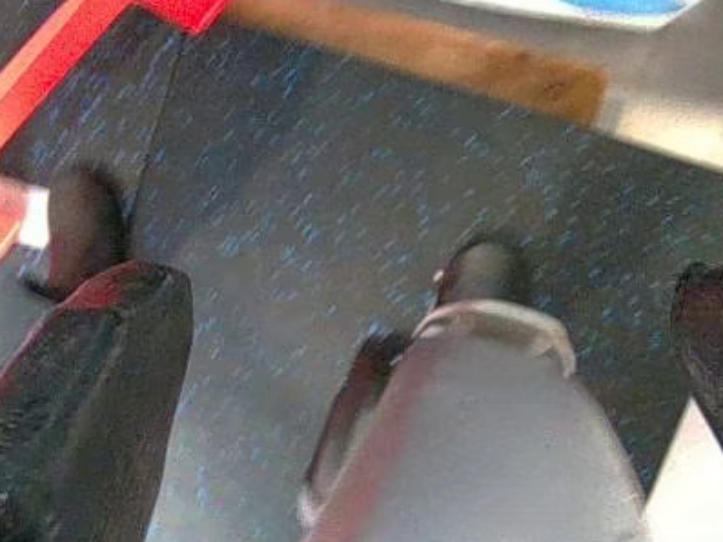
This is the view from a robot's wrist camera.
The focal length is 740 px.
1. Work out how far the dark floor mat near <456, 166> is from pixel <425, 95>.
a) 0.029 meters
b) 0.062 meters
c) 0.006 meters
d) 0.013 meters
b) 0.062 meters
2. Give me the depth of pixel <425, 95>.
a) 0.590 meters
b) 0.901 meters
a) 0.590 meters
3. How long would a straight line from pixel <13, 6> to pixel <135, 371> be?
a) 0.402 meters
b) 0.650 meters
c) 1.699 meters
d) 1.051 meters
b) 0.650 meters
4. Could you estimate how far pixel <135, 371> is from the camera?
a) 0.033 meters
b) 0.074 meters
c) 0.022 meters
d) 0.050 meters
b) 0.074 meters
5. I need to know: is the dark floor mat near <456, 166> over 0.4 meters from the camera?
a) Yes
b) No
a) Yes
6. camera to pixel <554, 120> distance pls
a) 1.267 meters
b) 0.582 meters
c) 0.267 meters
b) 0.582 meters
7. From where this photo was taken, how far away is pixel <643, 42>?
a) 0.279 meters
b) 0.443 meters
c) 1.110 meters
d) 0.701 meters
d) 0.701 meters
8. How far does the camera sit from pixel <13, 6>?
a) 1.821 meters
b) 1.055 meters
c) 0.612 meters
c) 0.612 meters
